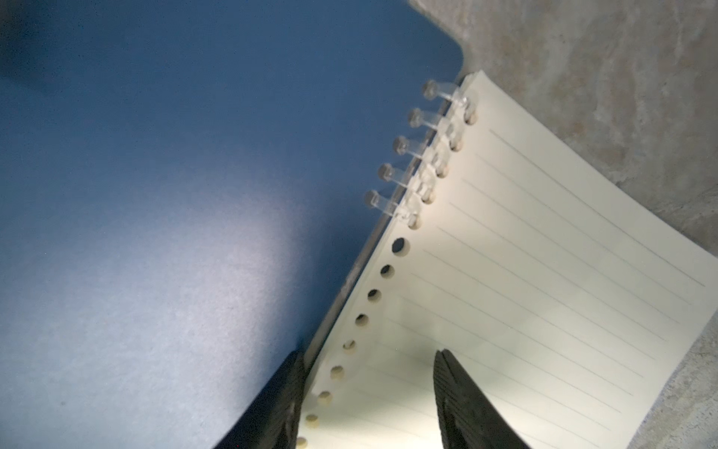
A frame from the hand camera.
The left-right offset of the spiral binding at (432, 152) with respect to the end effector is 2.4 cm right.
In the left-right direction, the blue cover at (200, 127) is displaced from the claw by 5.2 cm left.
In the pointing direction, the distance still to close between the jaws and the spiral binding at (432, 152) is 3.1 cm.
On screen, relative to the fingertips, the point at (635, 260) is higher.
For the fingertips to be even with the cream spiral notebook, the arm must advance 2.5 cm.
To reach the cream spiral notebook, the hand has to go right.
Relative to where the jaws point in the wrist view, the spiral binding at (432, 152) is 6.8 cm up.
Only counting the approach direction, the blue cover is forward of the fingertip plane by 1.9 cm.
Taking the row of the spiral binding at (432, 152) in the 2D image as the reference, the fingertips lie below it.
